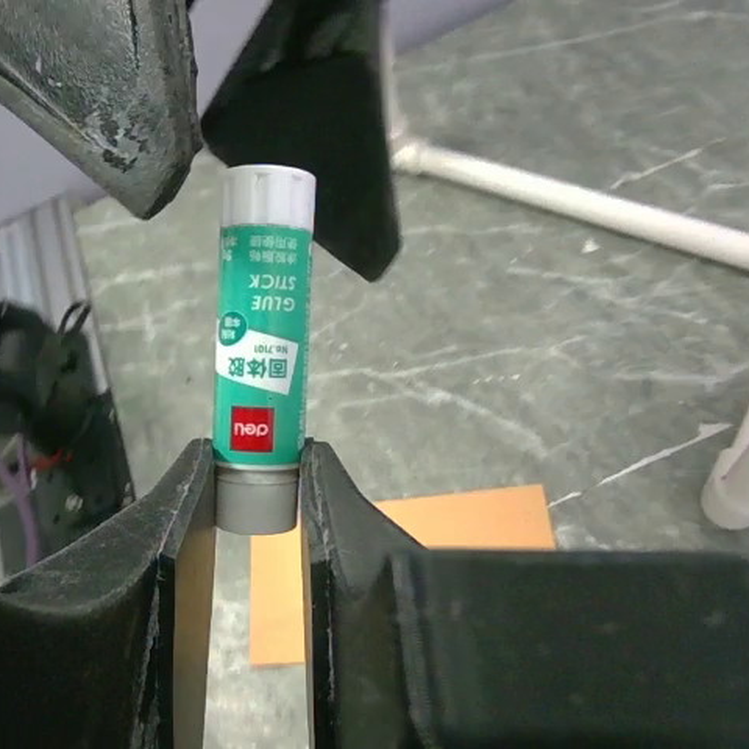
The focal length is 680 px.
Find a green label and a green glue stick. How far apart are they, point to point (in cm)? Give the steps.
Green label: at (262, 250), depth ~ 13.1 cm
Green glue stick: at (262, 320), depth ~ 13.2 cm
Offset across the image ~ 1.3 cm
Depth offset = 13.2 - 13.1 = 0.1 cm
Straight-line distance = sqrt(offset across the image**2 + depth offset**2) = sqrt(1.3**2 + 0.1**2) = 1.3 cm
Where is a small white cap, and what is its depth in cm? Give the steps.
Position in the image: (267, 191)
Edges: (224, 194), (315, 199)
Size in pixels = sqrt((315 - 224)**2 + (199 - 194)**2) = 91 px
True size ~ 1.8 cm
Distance = focal length * true size / size in pixels = 680 * 1.8 / 91 = 13.5 cm
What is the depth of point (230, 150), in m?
0.20
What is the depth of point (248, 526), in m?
0.14
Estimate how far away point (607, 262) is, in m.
0.55
